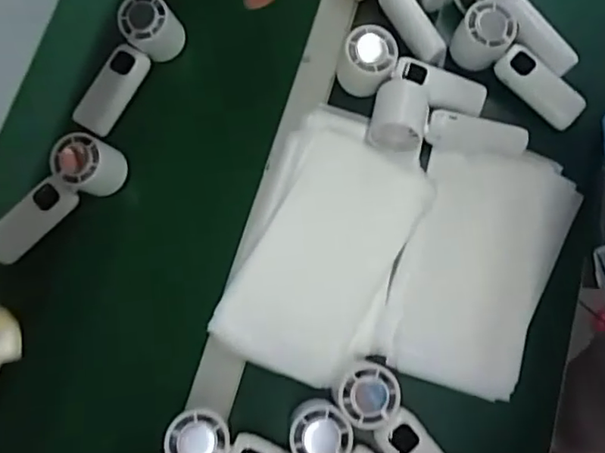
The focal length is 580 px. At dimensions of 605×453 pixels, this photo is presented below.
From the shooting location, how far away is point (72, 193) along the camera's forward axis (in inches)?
23.25

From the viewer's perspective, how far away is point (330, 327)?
56.3 cm

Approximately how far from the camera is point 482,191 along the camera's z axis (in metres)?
0.583

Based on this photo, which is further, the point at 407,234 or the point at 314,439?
the point at 407,234

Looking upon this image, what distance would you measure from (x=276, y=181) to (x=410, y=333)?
0.666 feet

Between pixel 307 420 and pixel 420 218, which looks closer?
pixel 307 420

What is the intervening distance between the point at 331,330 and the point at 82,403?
243 mm

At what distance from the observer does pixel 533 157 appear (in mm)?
586

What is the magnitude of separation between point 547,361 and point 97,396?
0.438 metres

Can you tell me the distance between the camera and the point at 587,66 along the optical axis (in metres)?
0.593

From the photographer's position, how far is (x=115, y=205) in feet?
2.001

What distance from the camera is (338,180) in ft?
1.921

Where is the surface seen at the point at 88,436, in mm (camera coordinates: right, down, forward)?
(-199, 197, 546)

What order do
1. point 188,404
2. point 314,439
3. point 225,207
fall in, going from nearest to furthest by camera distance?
point 314,439 → point 188,404 → point 225,207

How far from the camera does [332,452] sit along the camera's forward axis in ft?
1.605

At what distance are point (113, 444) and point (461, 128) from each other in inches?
17.97

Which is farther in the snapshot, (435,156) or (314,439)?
(435,156)

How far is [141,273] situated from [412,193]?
0.948 feet

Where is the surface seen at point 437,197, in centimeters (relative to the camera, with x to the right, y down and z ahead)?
(13.7, -3.0, 58.5)

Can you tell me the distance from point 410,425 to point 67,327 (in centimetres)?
34.0

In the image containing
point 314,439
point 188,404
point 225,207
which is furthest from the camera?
point 225,207

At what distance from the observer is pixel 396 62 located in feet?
1.917

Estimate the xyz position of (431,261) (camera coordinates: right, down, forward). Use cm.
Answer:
(13.0, 3.5, 57.8)
